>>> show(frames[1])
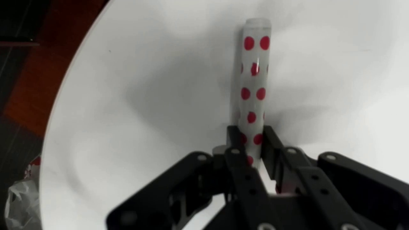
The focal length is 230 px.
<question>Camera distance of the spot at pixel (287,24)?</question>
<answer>15.7 cm</answer>
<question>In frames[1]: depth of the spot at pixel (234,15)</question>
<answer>15.6 cm</answer>
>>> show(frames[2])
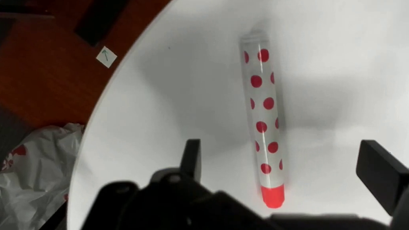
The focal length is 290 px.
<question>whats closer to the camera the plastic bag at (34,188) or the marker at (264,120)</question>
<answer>the marker</answer>
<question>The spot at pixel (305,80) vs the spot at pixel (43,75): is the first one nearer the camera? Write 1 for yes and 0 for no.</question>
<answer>1</answer>
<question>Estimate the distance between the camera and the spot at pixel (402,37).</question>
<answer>17.9 cm</answer>
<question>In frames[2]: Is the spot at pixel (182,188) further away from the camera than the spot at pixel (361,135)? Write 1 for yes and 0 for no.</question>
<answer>0</answer>
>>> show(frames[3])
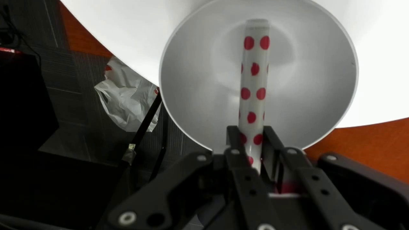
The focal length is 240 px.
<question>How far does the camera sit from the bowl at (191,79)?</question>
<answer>25.1 cm</answer>
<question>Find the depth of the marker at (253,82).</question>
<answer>15.1 cm</answer>
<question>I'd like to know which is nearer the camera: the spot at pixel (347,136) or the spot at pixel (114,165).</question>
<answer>the spot at pixel (347,136)</answer>
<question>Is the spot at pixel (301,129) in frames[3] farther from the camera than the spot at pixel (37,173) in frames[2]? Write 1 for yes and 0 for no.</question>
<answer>0</answer>
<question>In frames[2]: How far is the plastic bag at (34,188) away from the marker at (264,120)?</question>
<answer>87.0 cm</answer>
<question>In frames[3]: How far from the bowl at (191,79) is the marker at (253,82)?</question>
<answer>11.1 cm</answer>
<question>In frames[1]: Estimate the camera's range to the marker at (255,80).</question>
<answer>15.1 cm</answer>
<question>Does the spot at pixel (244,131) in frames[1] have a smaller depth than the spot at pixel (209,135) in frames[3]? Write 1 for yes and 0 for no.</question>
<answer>1</answer>
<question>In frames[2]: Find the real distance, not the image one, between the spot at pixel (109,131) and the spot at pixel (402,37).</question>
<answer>20.8 cm</answer>
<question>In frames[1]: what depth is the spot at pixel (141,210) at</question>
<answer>8.5 cm</answer>
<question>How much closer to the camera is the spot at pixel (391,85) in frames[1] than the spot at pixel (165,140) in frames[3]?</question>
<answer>128.3 cm</answer>
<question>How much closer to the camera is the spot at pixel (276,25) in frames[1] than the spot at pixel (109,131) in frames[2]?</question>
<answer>6.0 cm</answer>
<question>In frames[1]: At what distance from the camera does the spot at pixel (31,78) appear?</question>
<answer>95.4 cm</answer>
